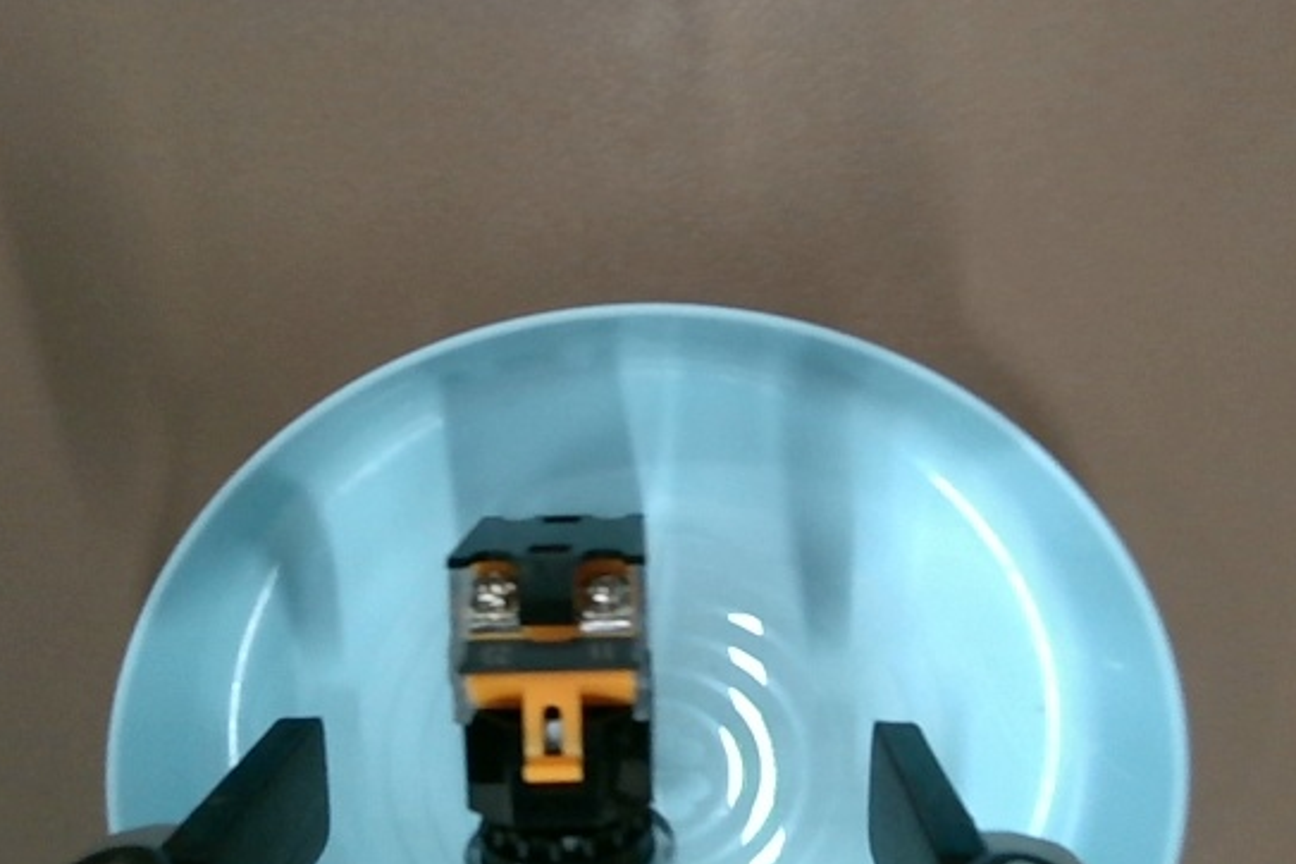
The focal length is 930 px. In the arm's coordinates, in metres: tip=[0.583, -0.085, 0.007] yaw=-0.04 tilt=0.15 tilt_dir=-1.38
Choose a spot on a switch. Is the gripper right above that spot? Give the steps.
Switch: at (557, 736)
Going straight down, the gripper lands at: (598, 772)
Offset right in the image ≈ -0.005 m
Offset up in the image ≈ 0.023 m
Image right, in the arm's axes = (cos(yaw), sin(yaw)) = (cos(-0.04), sin(-0.04)) = (0.999, -0.040)
Image up, in the arm's axes = (-sin(yaw), cos(yaw)) = (0.040, 0.999)
Move = offset right · image right + offset up · image up = -0.005 · (0.999, -0.040) + 0.023 · (0.040, 0.999) = (-0.004, 0.023) m
Goal = tip + move = (0.583, -0.085) + (-0.004, 0.023) = (0.579, -0.062) m
Length of the move = √((-0.004)² + 0.023²) = 0.023 m
Lined up (within 0.02 m)? 0.023 ≥ 0.02, so no
